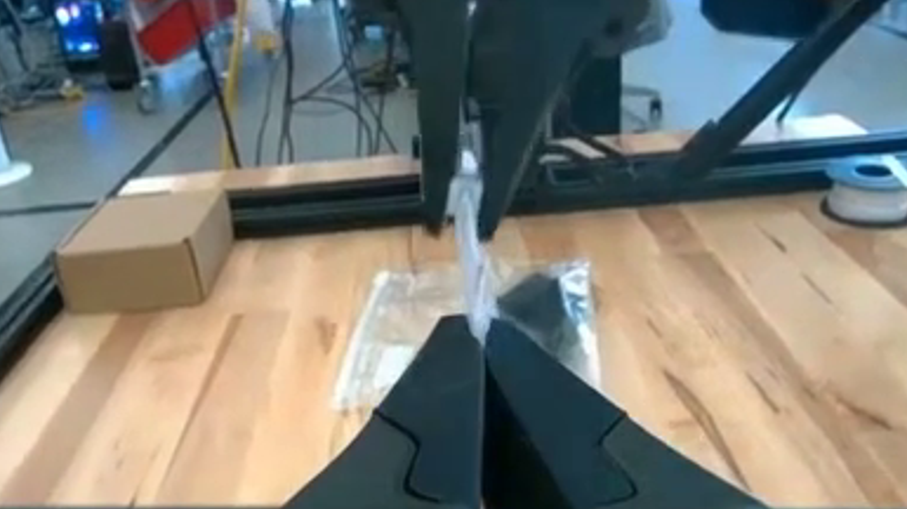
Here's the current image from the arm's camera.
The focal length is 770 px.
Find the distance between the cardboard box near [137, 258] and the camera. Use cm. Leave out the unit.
55.1
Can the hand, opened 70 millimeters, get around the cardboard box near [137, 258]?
Nope.
